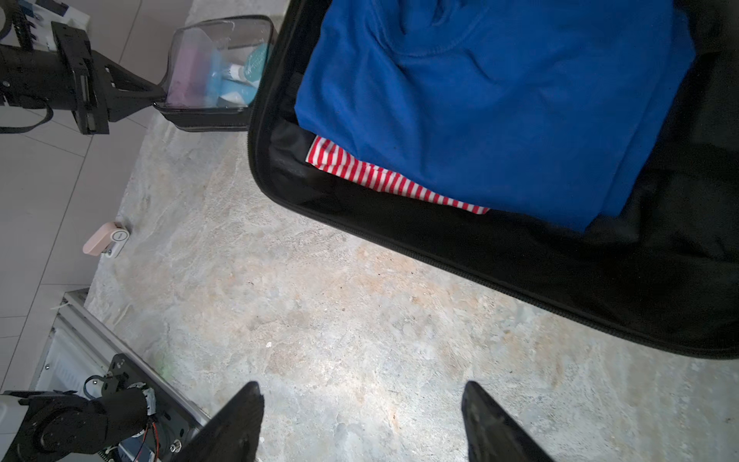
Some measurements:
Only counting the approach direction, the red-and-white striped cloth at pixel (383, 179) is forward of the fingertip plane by 0.207m.
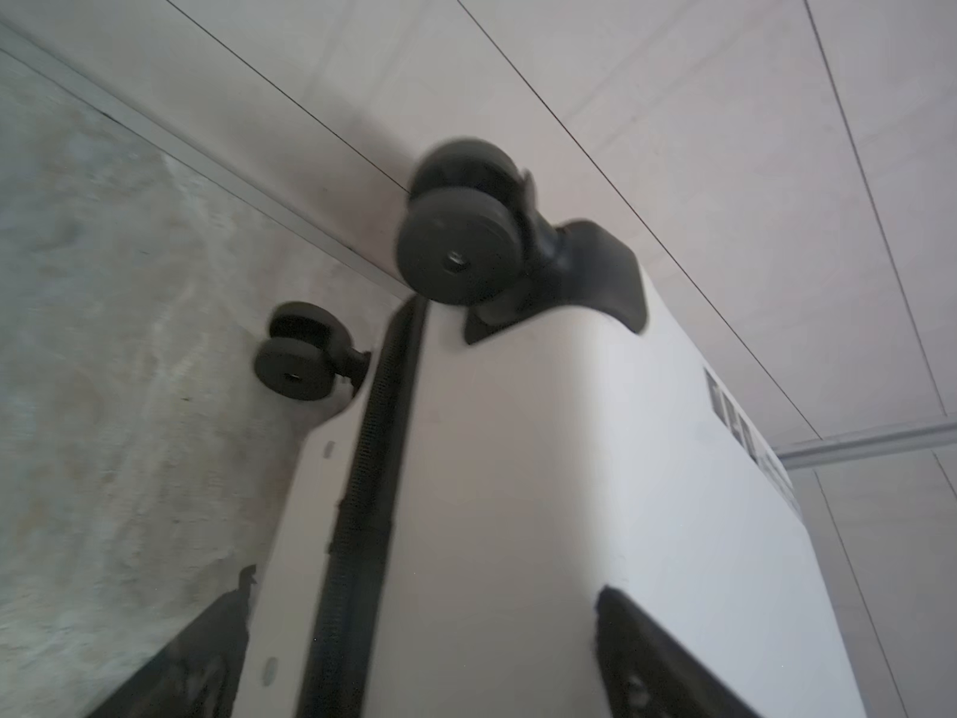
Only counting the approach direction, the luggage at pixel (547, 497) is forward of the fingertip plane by 0.026m.
